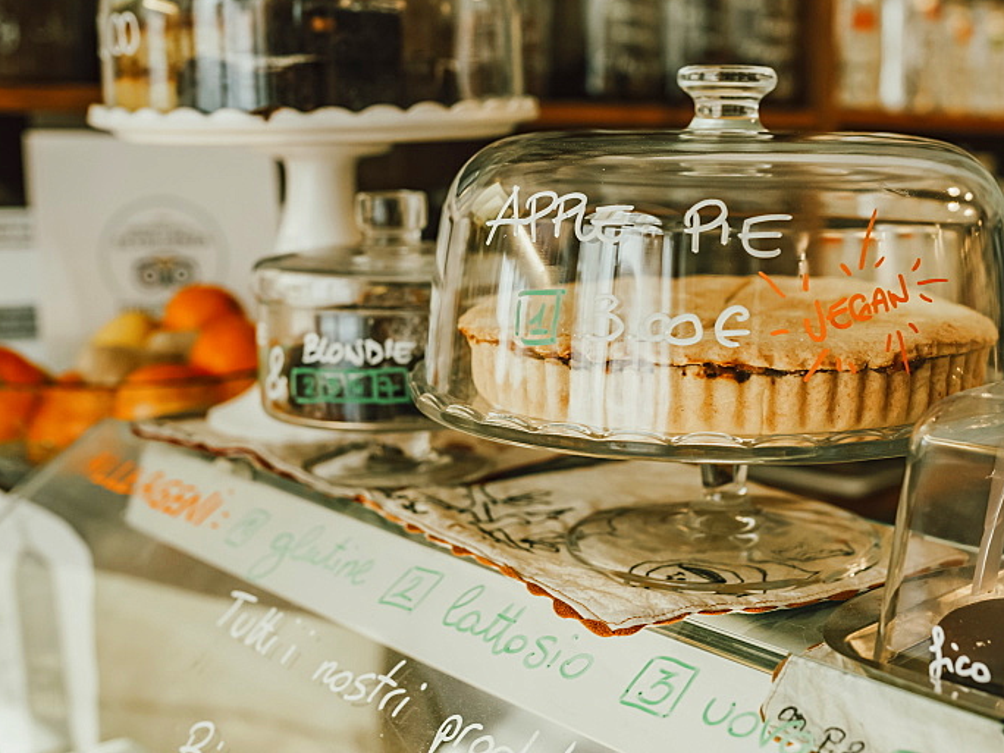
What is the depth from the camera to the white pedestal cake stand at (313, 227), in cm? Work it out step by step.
Opposite edges: (88, 111), (538, 109)
Actual size across the view ≈ 34.3 cm
Apparent size = sqrt((538 - 88)^2 + (111 - 109)^2) = 450 px
Focal length ≈ 1240 px
Distance = focal length * actual size / apparent size = 1240 * 34.3 / 450 = 94.5 cm
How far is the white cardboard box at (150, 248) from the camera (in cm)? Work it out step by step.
Opposite edges: (32, 223), (278, 223)
Actual size across the view ≈ 28.1 cm
Apparent size = 278 - 32 = 246 px
Distance = focal length * actual size / apparent size = 1240 * 28.1 / 246 = 141.6 cm
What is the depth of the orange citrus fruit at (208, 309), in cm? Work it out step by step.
Opposite edges: (161, 323), (236, 299)
Actual size across the view ≈ 7.5 cm
Apparent size = sqrt((236 - 161)^2 + (323 - 299)^2) = 79 px
Distance = focal length * actual size / apparent size = 1240 * 7.5 / 79 = 117.7 cm
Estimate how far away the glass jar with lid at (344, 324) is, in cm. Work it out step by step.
Opposite edges: (362, 191), (362, 429)
Actual size across the view ≈ 15.5 cm
Apparent size = 429 - 191 = 238 px
Distance = focal length * actual size / apparent size = 1240 * 15.5 / 238 = 80.8 cm
